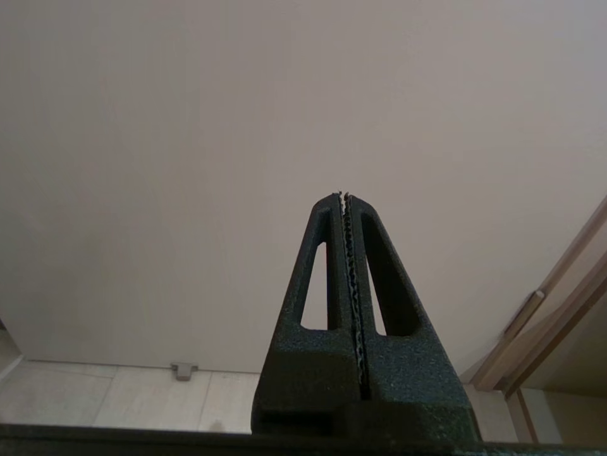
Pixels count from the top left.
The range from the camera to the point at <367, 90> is 46.2 centimeters.
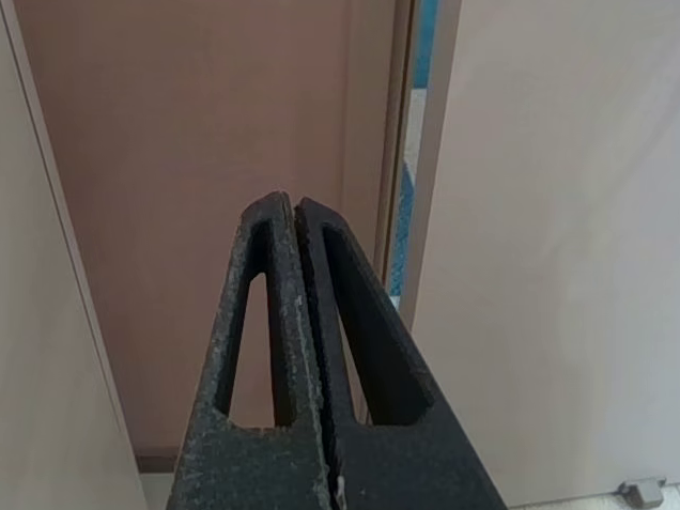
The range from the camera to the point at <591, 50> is 52.0 centimeters.
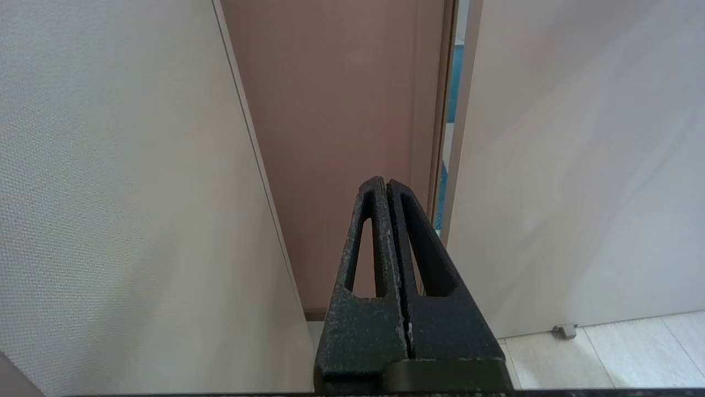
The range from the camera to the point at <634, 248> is 69.3 centimeters.
